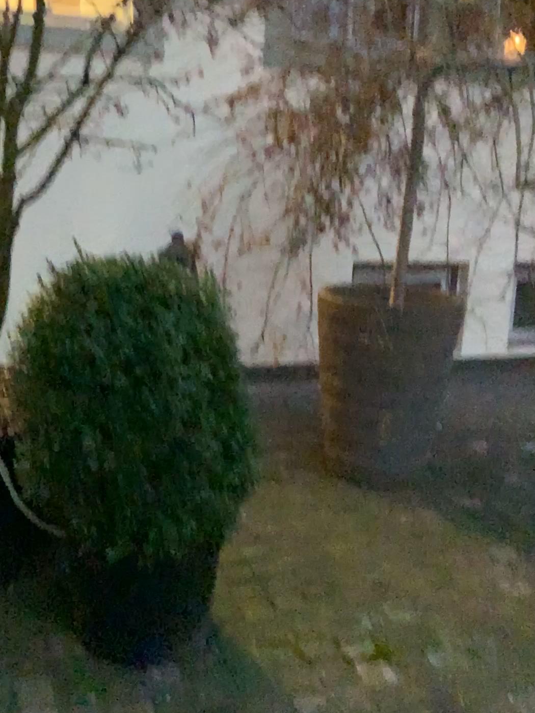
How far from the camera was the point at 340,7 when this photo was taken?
2435 millimetres

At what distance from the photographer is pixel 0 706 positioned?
191 cm

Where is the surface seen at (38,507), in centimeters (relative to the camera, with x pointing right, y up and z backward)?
(-58, -38, -205)

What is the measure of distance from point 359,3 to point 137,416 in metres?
1.46

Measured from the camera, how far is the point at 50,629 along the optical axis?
6.89ft

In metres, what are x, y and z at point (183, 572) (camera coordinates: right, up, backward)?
(-0.21, -0.55, -2.07)

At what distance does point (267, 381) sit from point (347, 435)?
3.55ft

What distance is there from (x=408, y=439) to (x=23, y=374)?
172 centimetres

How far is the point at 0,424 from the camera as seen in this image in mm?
2258

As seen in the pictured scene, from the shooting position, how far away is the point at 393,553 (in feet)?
8.62

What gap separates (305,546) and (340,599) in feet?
0.88

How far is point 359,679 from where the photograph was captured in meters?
2.14

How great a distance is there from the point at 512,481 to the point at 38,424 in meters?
1.91

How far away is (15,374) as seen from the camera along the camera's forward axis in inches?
76.6

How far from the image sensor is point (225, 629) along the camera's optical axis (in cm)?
216

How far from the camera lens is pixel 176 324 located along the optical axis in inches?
72.6

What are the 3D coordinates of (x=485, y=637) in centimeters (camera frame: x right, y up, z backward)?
(58, -75, -220)
